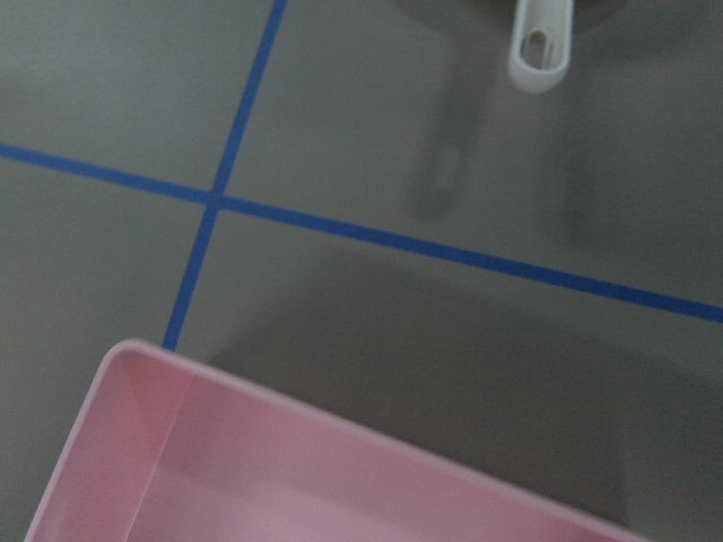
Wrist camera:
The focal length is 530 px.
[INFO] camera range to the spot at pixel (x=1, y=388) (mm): 360
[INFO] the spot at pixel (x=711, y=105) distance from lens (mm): 374
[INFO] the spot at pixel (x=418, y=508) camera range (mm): 329
